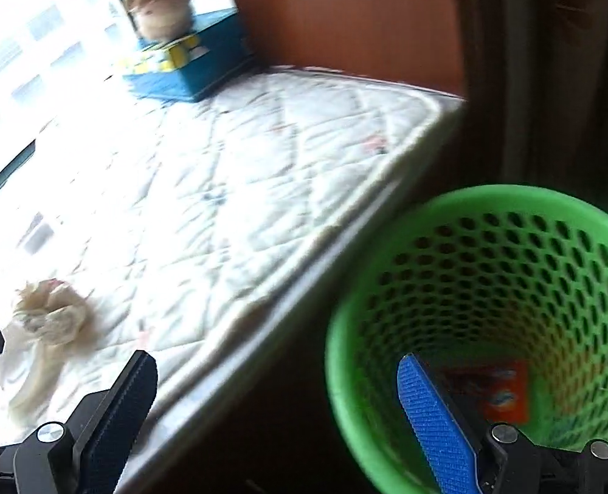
Input: Which is nearer to the camera, would you say: the orange wrapper @ <493, 391> or the surface at <464, 456>?
Output: The surface at <464, 456>.
Input: The bin @ <506, 344> — depth (millimetres)?
Output: ~401 mm.
Input: the camera and the surface at <50, 373> more than 170 mm apart?
Output: Yes.
Input: Distance of the surface at <267, 270> from the lens (millimetres)?
Output: ~247 mm.
Input: the depth at the surface at <126, 151> (millimetres)?
Output: ~443 mm.
Input: Which is more close to camera, the surface at <515, 123> or the surface at <420, 151>?
Output: The surface at <420, 151>.
Input: What's the length of the vector from the bin @ <506, 344> to the orange wrapper @ <493, 391> (millimetres)?
Output: ~63 mm.
Input: Depth to the surface at <160, 291>, please. In millimetres, please.
Output: ~261 mm.
